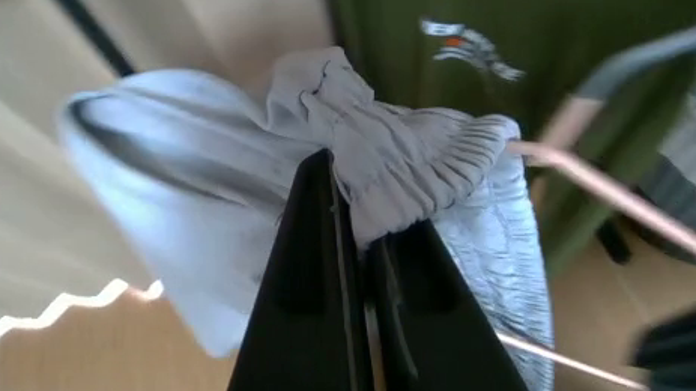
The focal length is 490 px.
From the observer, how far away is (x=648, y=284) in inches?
46.34

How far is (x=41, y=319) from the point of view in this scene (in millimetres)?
1354

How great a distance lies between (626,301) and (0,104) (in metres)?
1.257

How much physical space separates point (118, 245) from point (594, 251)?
1.123 m

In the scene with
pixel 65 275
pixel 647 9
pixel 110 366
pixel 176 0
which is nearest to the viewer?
pixel 647 9

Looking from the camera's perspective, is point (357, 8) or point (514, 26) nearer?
point (514, 26)

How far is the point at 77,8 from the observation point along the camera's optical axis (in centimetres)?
38.4

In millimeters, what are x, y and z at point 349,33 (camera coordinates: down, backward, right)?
(-232, -711, 0)

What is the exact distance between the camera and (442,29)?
0.595m

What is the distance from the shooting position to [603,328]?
1.152 m

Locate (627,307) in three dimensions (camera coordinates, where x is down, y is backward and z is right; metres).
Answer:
(0.249, -1.163, 0.618)

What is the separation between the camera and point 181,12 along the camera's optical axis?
67.6 centimetres

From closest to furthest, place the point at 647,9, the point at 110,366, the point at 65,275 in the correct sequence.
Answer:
the point at 647,9 → the point at 65,275 → the point at 110,366

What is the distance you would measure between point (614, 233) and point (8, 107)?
4.061ft

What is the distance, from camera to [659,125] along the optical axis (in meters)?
0.506

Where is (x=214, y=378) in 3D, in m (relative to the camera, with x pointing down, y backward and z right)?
(0.471, -1.272, -0.349)

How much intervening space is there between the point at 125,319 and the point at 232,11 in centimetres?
102.7

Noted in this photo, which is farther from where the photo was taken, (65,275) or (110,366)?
(110,366)

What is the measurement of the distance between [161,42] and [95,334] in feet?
3.429

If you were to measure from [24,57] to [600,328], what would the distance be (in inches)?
47.69

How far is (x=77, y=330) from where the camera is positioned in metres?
1.385

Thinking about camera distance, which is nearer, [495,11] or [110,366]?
[495,11]

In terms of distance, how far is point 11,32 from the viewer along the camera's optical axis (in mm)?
579
